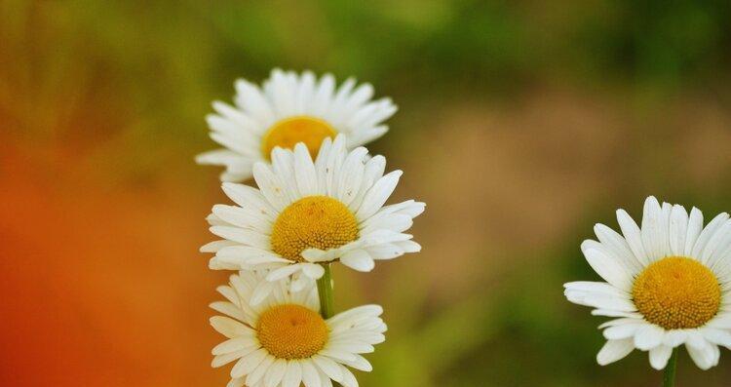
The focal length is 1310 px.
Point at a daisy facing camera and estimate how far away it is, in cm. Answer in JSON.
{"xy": [312, 215], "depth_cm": 27.4}
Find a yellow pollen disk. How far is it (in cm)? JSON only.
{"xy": [676, 293], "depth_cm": 25.7}
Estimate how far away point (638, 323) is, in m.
0.256
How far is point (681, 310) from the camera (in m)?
0.257
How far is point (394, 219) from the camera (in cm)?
26.6
